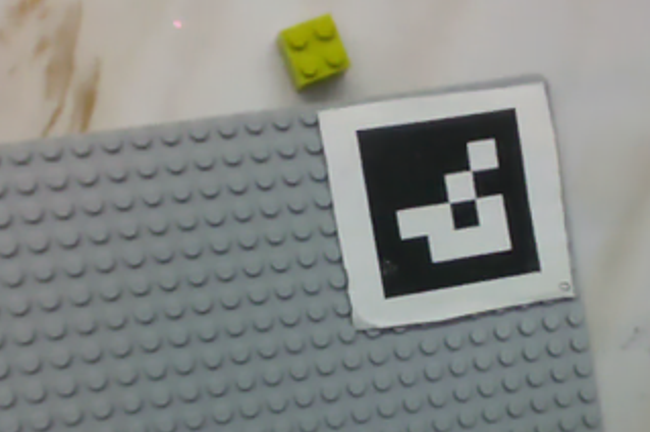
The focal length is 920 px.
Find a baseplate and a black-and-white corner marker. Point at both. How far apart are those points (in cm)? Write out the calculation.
Baseplate: pixel (60, 414), depth ≈ 25.4 cm
Black-and-white corner marker: pixel (445, 168), depth ≈ 27.5 cm
Gap in the image plane ≈ 13.0 cm
Depth gap = 27.5 - 25.4 = 2.1 cm
Straight-line distance = √(gap in the image plane² + depth gap²) = √(13.0² + 2.1²) = 13.2 cm
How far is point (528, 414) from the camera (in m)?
0.284
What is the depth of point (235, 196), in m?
0.264
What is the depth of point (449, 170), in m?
0.276
